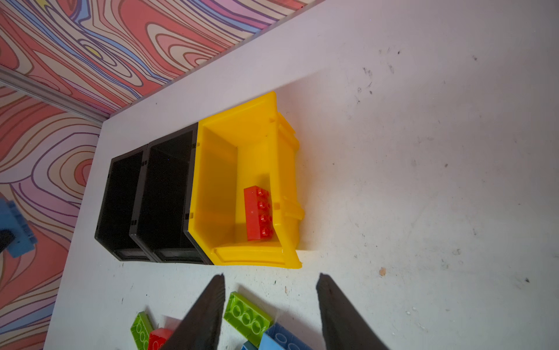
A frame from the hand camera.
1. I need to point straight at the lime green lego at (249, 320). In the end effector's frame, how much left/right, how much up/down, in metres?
left 0.022 meters and down 0.176 meters
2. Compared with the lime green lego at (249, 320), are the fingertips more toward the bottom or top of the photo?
top
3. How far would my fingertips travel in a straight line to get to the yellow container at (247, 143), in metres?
0.241 meters
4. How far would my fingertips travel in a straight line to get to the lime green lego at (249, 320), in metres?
0.195 meters
